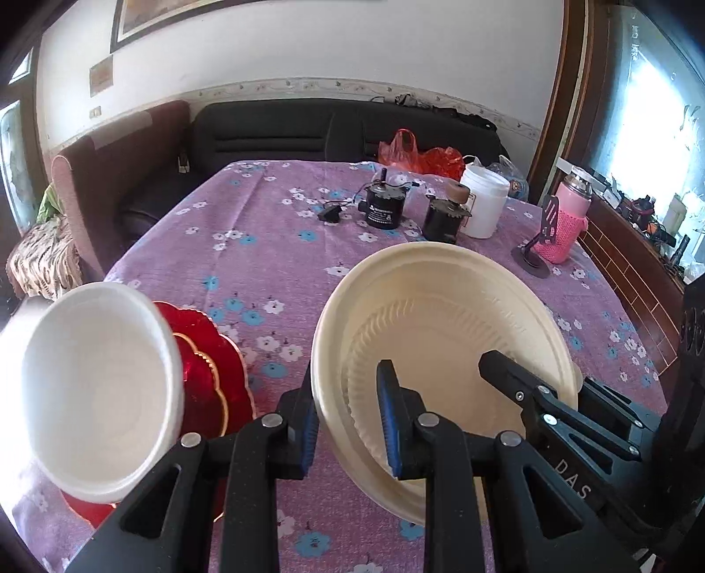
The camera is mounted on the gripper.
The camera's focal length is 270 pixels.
What's the camera's distance to the small black stand near x=532, y=260, in centimetres?
Around 40.3 cm.
Checking: how far is the point at x=470, y=389 from my camera right now, in centimetres?
Around 15.2 cm.
How far away does the white lidded tub near x=485, y=202 sit from the point where this was shot, in centimetres?
Around 37.8 cm.
What's the camera's distance to the red plastic bag near x=423, y=156, in centimetres?
Around 105.2 cm.
